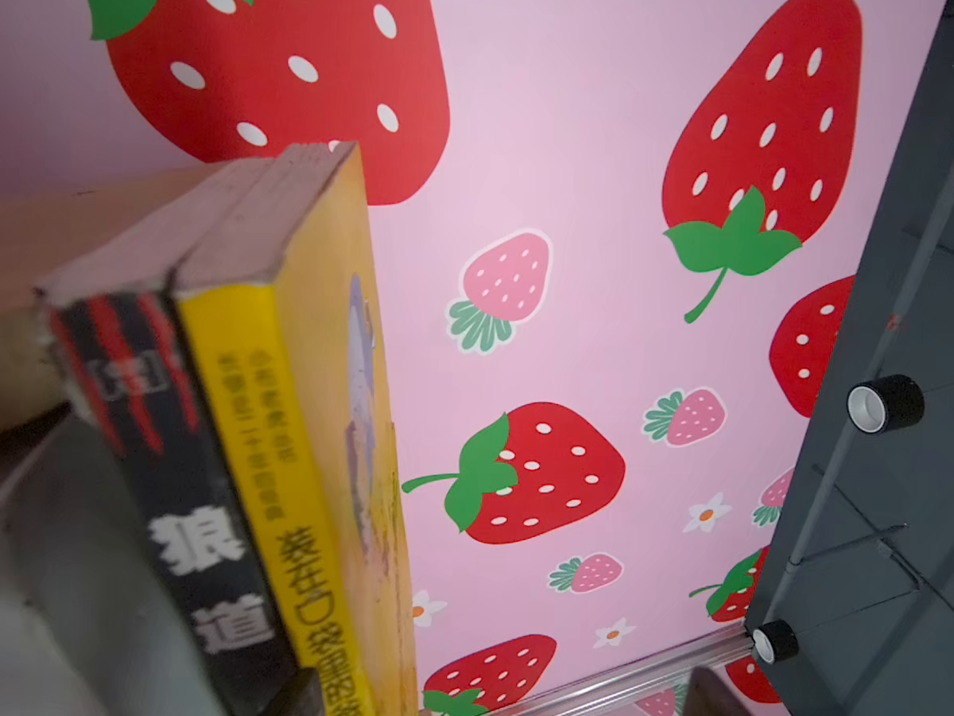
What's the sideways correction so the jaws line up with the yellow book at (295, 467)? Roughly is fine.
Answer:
3 centimeters left.
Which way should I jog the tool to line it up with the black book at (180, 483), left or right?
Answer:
Left.
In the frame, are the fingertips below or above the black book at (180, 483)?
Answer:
Below.
